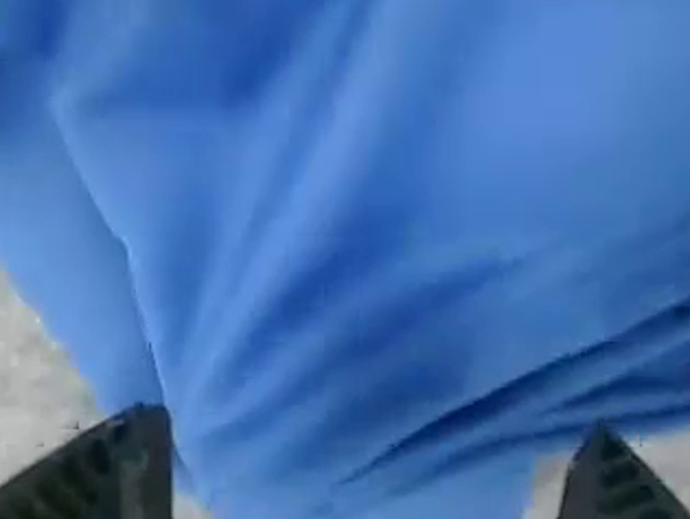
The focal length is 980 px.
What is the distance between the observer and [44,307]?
0.19 meters

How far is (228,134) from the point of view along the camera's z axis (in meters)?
0.18

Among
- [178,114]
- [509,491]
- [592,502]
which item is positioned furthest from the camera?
[509,491]

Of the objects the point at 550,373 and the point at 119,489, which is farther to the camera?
the point at 550,373

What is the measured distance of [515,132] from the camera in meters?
0.19

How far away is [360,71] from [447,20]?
1.8cm

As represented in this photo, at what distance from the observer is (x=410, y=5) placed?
17.9 cm

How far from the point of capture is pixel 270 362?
0.19m

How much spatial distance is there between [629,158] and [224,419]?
0.09m

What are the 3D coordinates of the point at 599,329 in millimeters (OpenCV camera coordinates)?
(50, 14, 201)

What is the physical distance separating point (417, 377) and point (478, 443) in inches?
0.77

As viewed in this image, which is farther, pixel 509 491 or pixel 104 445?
pixel 509 491

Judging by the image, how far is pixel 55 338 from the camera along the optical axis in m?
0.20

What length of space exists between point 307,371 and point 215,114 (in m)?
0.05

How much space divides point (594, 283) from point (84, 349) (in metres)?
0.10

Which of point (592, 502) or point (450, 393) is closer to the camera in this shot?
point (592, 502)

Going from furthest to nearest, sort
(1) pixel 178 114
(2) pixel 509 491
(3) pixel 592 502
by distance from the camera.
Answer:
1. (2) pixel 509 491
2. (1) pixel 178 114
3. (3) pixel 592 502

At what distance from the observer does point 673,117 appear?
7.64 inches

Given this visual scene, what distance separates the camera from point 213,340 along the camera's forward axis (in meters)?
0.19

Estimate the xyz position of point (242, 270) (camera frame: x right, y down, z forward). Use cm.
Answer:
(-2.0, 0.2, 19.1)

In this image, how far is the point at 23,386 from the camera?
199 mm

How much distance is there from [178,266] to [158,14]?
4.8 centimetres

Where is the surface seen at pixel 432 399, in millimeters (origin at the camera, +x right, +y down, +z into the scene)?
(17, 28, 199)
